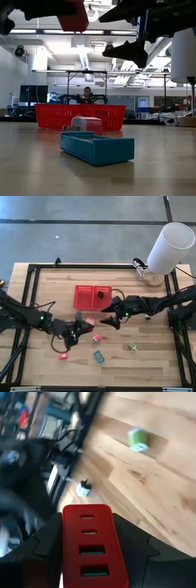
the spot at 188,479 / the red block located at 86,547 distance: 9.9 in
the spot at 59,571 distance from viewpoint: 3.1 in
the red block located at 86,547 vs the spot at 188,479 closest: the red block located at 86,547
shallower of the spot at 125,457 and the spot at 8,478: the spot at 8,478
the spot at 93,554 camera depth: 3.0 in
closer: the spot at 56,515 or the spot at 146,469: the spot at 56,515
